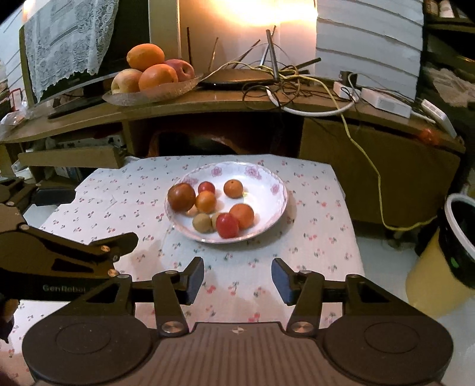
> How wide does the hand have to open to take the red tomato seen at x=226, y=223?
0.028 meters.
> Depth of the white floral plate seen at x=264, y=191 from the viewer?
0.351 meters.
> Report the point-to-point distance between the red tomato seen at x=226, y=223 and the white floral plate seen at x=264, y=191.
0.110 meters.
